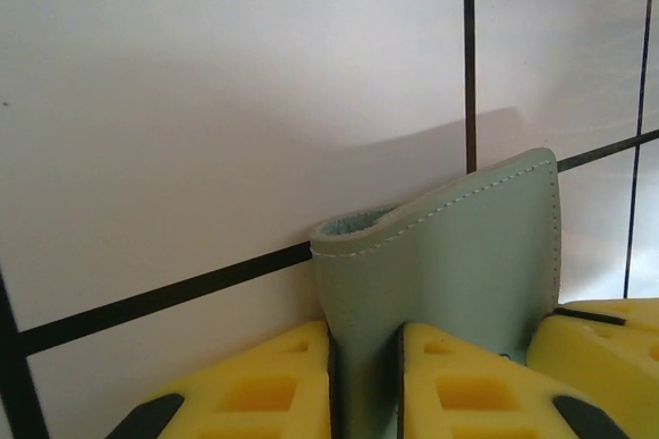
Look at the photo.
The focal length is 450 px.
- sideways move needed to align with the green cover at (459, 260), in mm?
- 20 millimeters to the right, roughly.
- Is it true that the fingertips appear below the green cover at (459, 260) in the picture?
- Yes.
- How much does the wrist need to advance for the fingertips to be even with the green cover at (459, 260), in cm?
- Approx. 1.1 centimeters.
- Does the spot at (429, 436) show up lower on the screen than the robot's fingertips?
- Yes.
